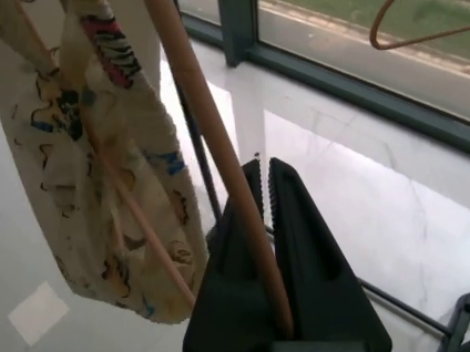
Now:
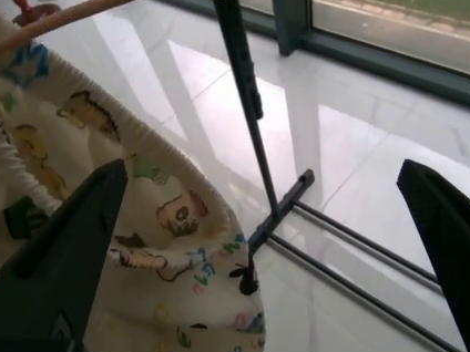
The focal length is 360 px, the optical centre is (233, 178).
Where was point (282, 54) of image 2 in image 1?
[228, 65]
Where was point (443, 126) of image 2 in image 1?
[378, 139]
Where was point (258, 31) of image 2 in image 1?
[206, 41]
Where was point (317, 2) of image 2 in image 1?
[264, 11]
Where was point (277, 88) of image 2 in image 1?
[225, 92]
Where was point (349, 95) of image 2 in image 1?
[293, 107]
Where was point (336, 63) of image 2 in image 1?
[281, 75]
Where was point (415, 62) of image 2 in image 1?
[353, 78]
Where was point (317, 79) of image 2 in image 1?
[263, 90]
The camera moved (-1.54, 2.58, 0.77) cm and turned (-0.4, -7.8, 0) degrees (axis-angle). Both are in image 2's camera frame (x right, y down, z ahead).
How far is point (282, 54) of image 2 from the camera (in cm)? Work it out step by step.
Match in image 1: (228, 65)
Lens distortion: small
Corrected for the turn = (228, 65) rotated by (0.4, 7.8, 0) degrees = (277, 61)
Parallax in y = 61 − 54 = 7 px, too small to triangulate
Depth by eye ≈ 164.4 cm
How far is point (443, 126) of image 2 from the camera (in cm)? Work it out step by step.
Match in image 1: (378, 139)
Lens distortion: small
Corrected for the turn = (378, 139) rotated by (0.4, 7.8, 0) degrees = (439, 134)
Parallax in y = 134 − 126 = 8 px, too small to triangulate
Depth by eye ≈ 124.5 cm
